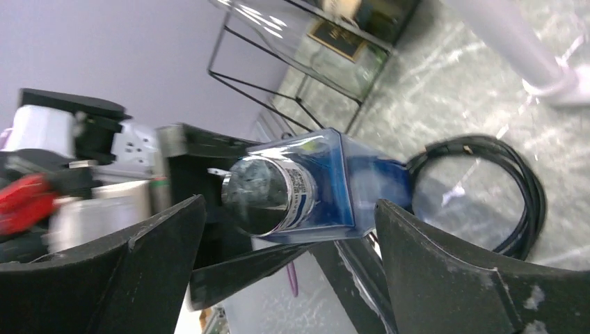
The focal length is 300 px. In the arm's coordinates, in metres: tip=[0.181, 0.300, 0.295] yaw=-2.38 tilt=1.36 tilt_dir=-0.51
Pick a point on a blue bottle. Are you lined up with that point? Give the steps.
Blue bottle: at (306, 186)
Going straight down, the gripper lands at: (515, 236)
Offset right in the picture ≈ -0.002 m
Offset up in the picture ≈ 0.012 m
Picture right, in the arm's axes = (cos(yaw), sin(yaw)) = (cos(-2.38), sin(-2.38)) = (-0.724, -0.690)
Picture up, in the arm's axes = (-sin(yaw), cos(yaw)) = (0.690, -0.724)
Move = offset right · picture right + offset up · picture up = -0.002 · (-0.724, -0.690) + 0.012 · (0.690, -0.724) = (0.010, -0.007) m
New position = tip + move = (0.181, 0.300) + (0.010, -0.007) = (0.191, 0.293) m
Distance to move = √(0.010² + (-0.007)²) = 0.012 m
Lined up (within 0.02 m)? 0.012 < 0.02, so yes
